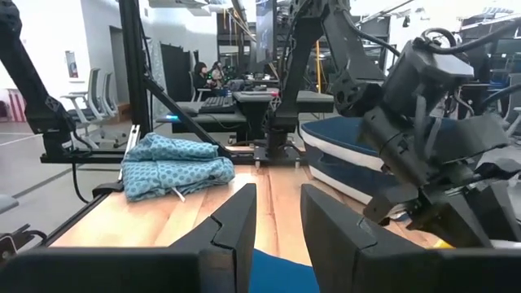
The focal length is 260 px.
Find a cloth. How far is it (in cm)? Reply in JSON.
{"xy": [168, 165], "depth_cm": 56.2}
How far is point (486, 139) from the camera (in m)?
0.244
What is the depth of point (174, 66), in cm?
516.5
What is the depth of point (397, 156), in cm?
28.7
